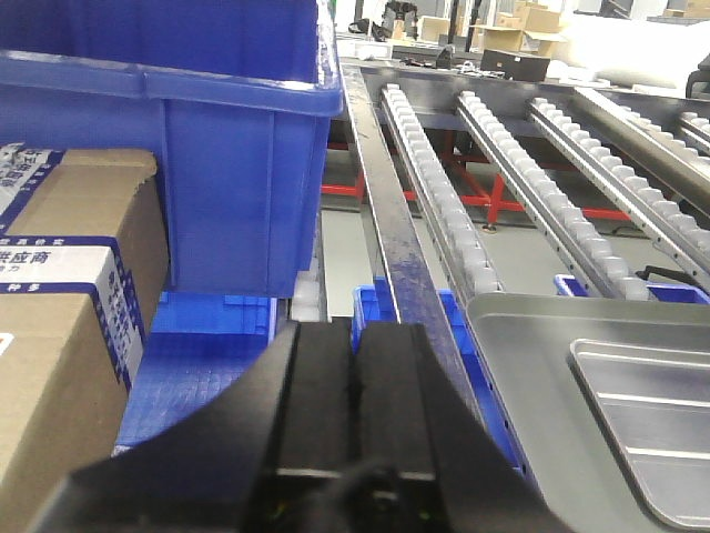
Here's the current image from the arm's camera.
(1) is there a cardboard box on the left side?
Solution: yes, there is
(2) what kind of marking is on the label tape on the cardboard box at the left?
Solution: chinese characters on white with dark blue edges
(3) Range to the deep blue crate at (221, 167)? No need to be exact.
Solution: 362 mm
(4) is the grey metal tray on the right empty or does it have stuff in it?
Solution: the part of it in view is empty.
